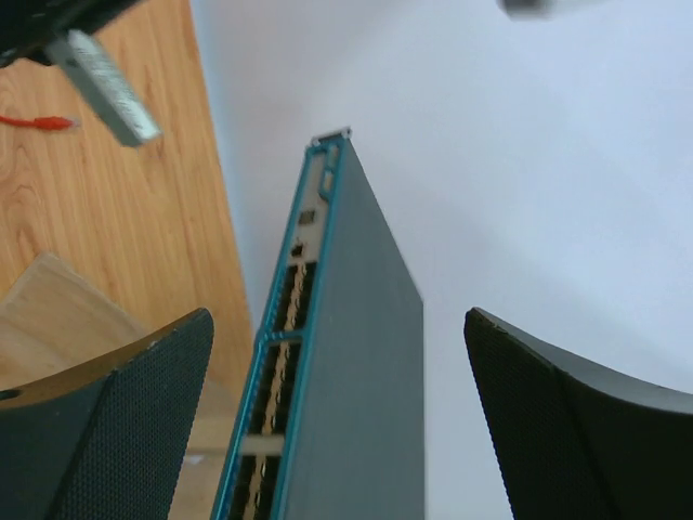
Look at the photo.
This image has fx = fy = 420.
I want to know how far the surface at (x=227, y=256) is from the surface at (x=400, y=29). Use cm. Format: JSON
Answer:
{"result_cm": 44.2}
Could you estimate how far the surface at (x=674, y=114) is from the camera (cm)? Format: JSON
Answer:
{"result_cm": 52.3}
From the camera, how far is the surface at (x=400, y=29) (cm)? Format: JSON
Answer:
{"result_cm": 61.6}
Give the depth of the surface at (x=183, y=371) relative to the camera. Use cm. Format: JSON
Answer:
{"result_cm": 12.1}
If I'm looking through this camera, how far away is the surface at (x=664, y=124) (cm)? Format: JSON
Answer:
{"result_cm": 52.8}
